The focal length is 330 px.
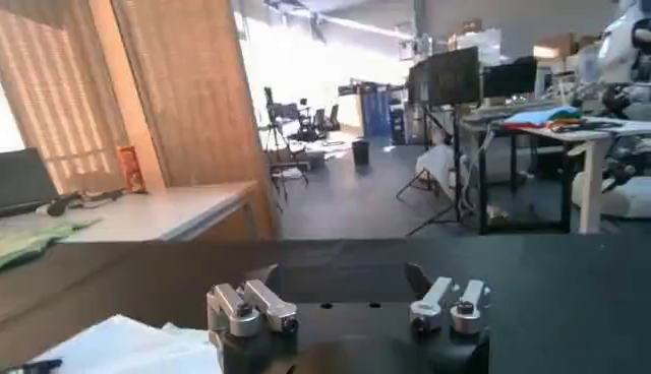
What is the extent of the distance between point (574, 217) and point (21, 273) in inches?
120.86

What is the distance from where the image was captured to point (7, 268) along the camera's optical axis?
2.558ft

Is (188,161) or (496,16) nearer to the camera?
(188,161)

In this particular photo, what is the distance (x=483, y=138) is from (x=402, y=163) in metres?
3.084

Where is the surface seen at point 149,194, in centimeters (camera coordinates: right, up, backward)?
(-76.8, -1.3, -141.0)

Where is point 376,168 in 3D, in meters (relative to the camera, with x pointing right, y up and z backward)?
(0.743, 0.358, -5.095)

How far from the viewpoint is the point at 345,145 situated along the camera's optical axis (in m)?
6.727

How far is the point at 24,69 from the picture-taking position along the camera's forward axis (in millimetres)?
1729

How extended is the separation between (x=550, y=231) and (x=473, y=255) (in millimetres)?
2165

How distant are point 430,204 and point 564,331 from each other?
2.914 meters

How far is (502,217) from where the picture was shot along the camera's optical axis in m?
2.627

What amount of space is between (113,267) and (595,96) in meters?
3.242

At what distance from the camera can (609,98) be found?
2197 millimetres

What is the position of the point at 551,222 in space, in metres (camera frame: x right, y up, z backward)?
(1.561, -0.213, -2.292)

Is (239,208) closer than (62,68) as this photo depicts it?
Yes

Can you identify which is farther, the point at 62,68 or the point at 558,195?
the point at 558,195

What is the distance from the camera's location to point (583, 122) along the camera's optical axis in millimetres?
1488

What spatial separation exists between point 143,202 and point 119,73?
0.765 metres

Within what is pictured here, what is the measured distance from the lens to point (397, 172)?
15.352 ft

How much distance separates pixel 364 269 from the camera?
0.537 metres

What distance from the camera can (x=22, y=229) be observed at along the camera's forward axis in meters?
1.094

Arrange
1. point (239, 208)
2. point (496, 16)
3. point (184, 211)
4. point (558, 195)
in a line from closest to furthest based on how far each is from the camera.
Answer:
point (184, 211)
point (239, 208)
point (558, 195)
point (496, 16)

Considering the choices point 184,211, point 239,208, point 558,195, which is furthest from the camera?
point 558,195
